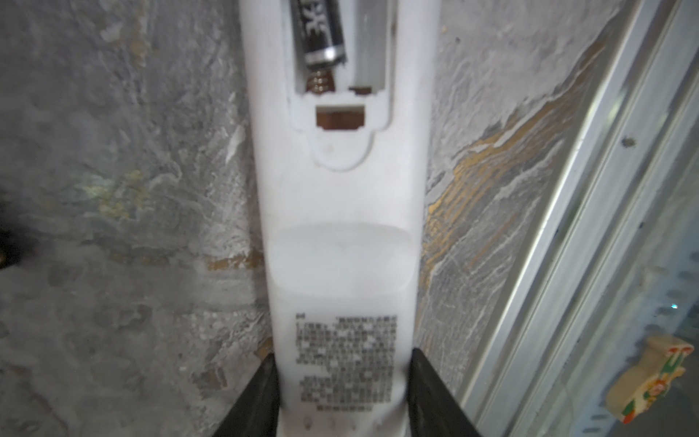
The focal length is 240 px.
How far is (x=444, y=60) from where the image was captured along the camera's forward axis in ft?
0.27

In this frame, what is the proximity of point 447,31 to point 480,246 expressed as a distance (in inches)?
3.07

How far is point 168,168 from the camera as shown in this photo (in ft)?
0.25

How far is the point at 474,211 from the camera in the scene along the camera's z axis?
10.2 centimetres

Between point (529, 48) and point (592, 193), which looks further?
point (592, 193)

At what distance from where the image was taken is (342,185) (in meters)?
0.07

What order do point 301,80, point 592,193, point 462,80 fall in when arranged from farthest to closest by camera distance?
point 592,193
point 462,80
point 301,80

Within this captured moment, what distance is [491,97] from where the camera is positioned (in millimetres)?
89

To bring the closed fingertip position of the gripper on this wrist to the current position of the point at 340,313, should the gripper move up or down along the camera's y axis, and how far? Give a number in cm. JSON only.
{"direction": "up", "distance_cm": 2.7}

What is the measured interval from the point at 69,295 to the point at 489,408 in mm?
203

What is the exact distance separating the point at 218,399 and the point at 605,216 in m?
0.19

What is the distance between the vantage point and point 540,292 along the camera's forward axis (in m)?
0.12

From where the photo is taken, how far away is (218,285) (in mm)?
90

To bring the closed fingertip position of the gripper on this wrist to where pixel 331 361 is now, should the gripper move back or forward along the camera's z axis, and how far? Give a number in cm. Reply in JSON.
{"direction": "back", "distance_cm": 2.0}

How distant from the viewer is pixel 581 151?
0.10m

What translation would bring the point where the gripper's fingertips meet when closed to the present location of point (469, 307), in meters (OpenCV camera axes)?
(0.062, -0.014, 0.022)

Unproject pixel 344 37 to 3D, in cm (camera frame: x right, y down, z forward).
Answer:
(0.1, -4.3, 6.0)

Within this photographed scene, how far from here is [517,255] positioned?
113 millimetres

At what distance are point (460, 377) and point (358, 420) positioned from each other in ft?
0.26

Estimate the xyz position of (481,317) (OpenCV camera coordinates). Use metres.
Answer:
(0.068, 0.042, 0.120)

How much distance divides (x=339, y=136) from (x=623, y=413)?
0.23m

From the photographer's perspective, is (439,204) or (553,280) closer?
(439,204)

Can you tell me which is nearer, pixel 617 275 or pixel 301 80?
pixel 301 80

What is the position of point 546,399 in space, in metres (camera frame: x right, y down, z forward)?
(0.124, 0.098, 0.147)

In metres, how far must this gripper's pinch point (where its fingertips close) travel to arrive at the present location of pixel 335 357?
0.03

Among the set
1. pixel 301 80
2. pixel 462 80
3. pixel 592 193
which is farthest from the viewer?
pixel 592 193
